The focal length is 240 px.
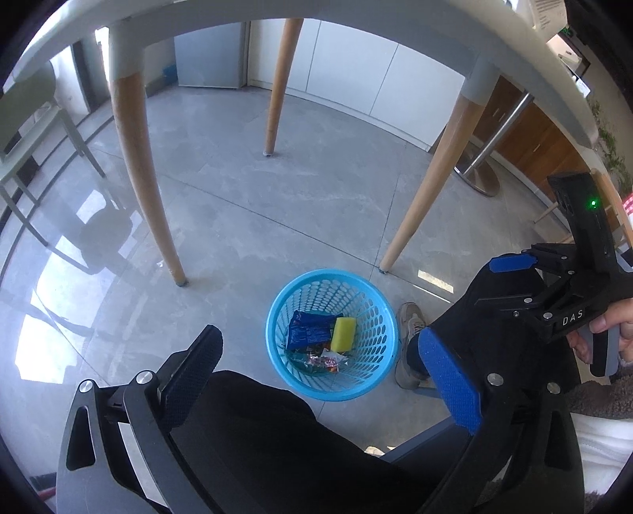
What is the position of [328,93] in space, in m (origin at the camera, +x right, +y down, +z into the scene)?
(0.053, -0.909, 1.093)

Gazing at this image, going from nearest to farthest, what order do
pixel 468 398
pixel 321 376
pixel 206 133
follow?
pixel 468 398 < pixel 321 376 < pixel 206 133

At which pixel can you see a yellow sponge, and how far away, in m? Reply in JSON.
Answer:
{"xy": [343, 334], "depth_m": 0.592}

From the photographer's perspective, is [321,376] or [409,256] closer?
[321,376]

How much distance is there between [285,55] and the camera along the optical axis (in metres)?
0.507

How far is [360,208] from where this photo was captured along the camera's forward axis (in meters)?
0.921

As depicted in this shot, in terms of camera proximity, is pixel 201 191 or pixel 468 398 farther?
pixel 201 191

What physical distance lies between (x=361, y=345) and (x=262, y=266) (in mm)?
388

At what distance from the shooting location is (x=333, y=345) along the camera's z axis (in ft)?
1.936

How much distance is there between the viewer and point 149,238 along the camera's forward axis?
2.348 feet

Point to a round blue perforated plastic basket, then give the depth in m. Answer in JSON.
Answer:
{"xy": [372, 316], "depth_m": 0.547}

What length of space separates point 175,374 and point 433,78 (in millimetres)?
1300

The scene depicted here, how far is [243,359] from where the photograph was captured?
0.628 meters

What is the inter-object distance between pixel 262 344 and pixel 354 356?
0.261 m

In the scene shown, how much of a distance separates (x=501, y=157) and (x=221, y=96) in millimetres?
2022

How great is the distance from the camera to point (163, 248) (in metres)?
0.502

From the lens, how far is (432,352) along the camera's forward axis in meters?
0.092

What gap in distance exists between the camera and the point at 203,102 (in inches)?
42.90

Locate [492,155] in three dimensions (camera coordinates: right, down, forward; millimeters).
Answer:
(1340, -822, 1399)
